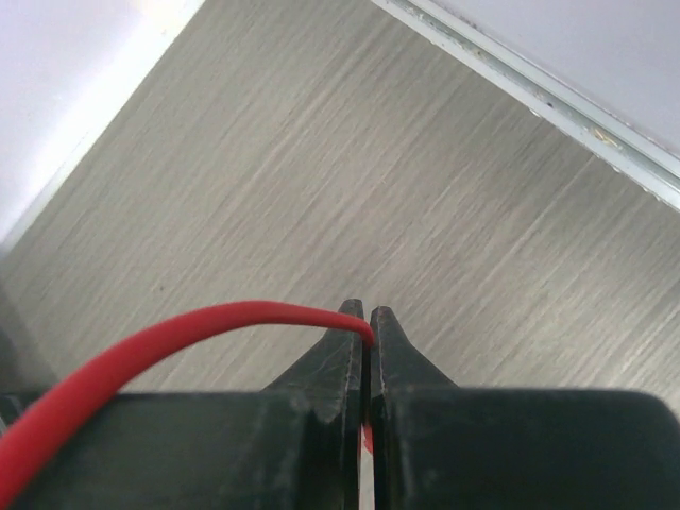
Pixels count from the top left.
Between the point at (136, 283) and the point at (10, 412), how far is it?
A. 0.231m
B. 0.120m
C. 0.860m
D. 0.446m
B. 0.120m
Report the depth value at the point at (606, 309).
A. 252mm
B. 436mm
A. 252mm
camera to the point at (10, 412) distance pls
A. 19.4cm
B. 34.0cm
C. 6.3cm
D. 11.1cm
B. 34.0cm
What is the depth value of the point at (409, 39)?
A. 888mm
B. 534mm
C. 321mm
C. 321mm
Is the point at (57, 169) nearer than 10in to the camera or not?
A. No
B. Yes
A. No
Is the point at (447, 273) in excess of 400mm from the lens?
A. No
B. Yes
A. No
